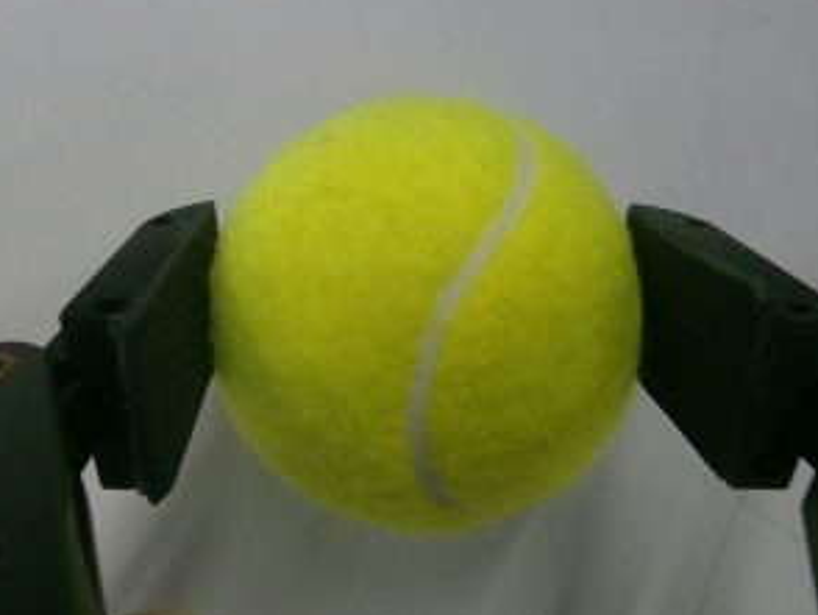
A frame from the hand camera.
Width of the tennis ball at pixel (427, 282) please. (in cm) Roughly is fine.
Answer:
7 cm.
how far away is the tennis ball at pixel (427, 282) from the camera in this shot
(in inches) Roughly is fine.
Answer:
3 in.
